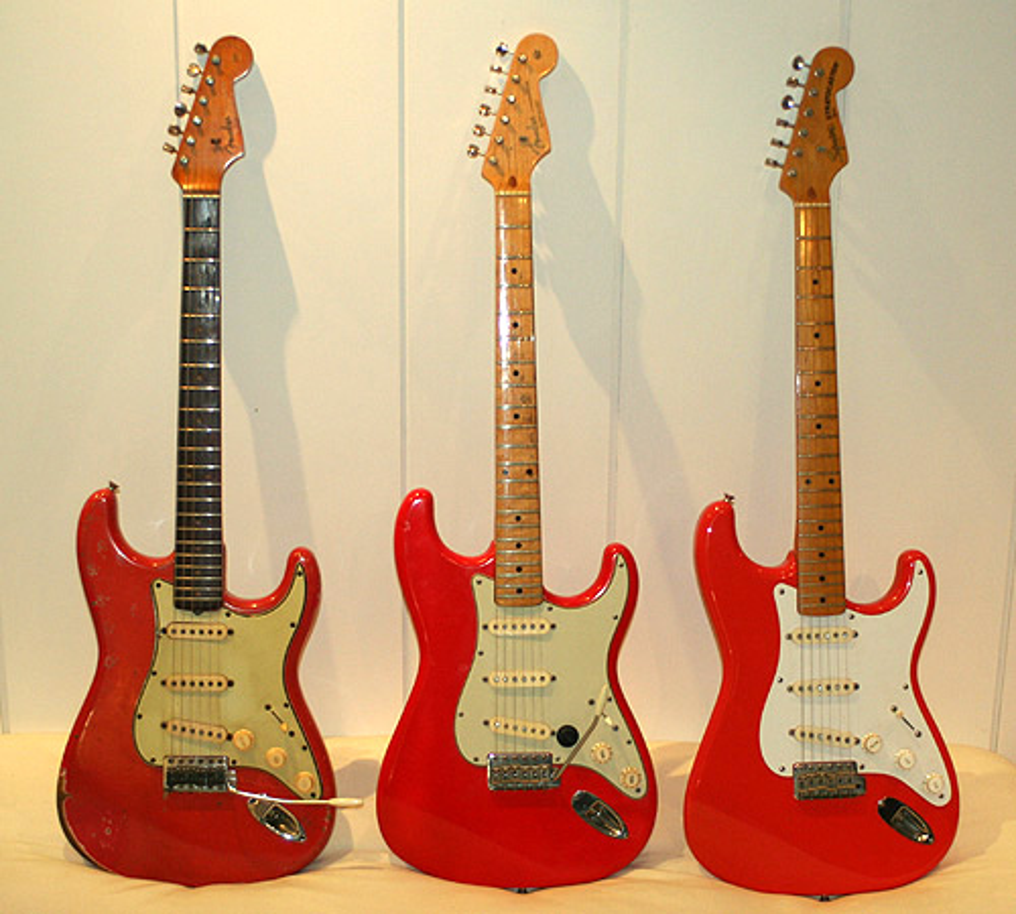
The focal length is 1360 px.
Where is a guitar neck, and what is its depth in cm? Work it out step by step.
Location: (200, 413)
Endpoints: (200, 612), (204, 193)
Apparent size = √((204 - 200)² + (612 - 193)²) = 419 px
Actual size ≈ 48.4 cm
Distance = focal length · actual size / apparent size = 1360 · 48.4 / 419 = 157.1 cm
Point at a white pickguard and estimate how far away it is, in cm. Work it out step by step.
Location: (856, 707)
Endpoints: (787, 585), (937, 805)
Apparent size = √((937 - 787)² + (805 - 585)²) = 266 px
Actual size ≈ 31.2 cm
Distance = focal length · actual size / apparent size = 1360 · 31.2 / 266 = 159.5 cm
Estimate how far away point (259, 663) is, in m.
1.566
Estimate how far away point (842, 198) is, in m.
1.736
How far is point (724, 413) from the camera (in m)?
1.769
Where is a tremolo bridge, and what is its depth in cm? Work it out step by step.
Location: (198, 774)
Endpoints: (163, 774), (234, 776)
Apparent size = √((234 - 163)² + (776 - 774)²) = 71 px
Actual size ≈ 8.2 cm
Distance = focal length · actual size / apparent size = 1360 · 8.2 / 71 = 157.1 cm
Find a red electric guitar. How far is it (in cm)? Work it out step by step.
Location: (500, 638)
Endpoints: (519, 47), (519, 888)
Apparent size = 888 - 47 = 841 px
Actual size ≈ 97.7 cm
Distance = focal length · actual size / apparent size = 1360 · 97.7 / 841 = 158.0 cm
